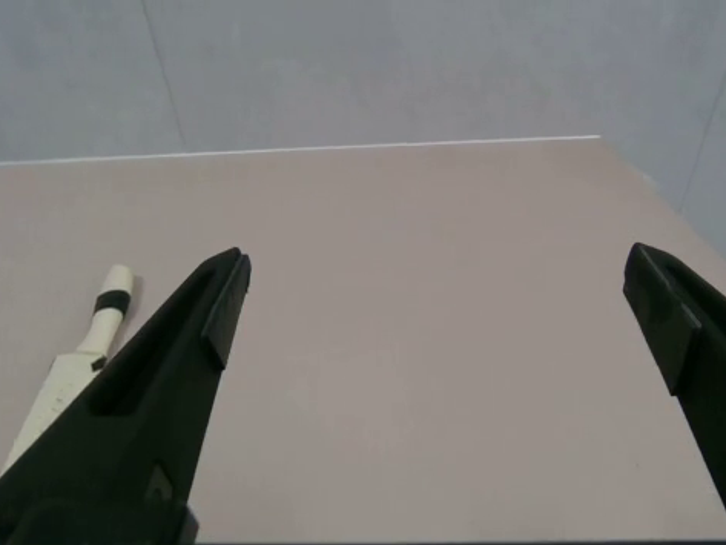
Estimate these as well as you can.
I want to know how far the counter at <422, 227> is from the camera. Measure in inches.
I'd estimate 19.5 inches.
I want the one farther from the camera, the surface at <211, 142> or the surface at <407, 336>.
My answer is the surface at <211, 142>.
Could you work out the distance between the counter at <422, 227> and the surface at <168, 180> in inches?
I'd say 12.9 inches.
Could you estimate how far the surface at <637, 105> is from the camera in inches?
The camera is 28.3 inches from the surface at <637, 105>.
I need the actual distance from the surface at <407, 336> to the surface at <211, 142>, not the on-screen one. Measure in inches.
Roughly 19.5 inches.
